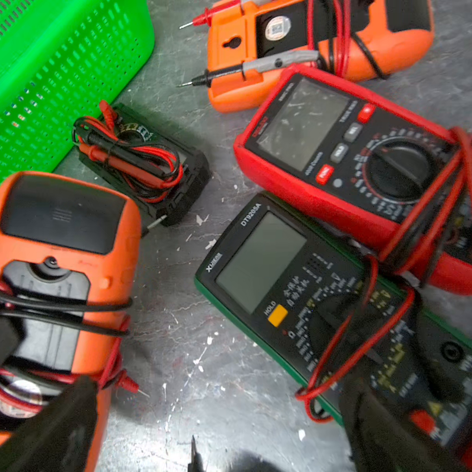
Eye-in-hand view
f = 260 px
Suppose a hand presses on the camera-view right side of the green-edged multimeter at (289, 286) and shoves it sideways; will the green-edged multimeter at (289, 286) go away from the gripper or toward the gripper?
Answer:
Toward the gripper
Interpolating halfway from the green-edged multimeter at (289, 286) toward the orange multimeter at (57, 286), is the new point to the left or right of where you started?
Answer:
Left
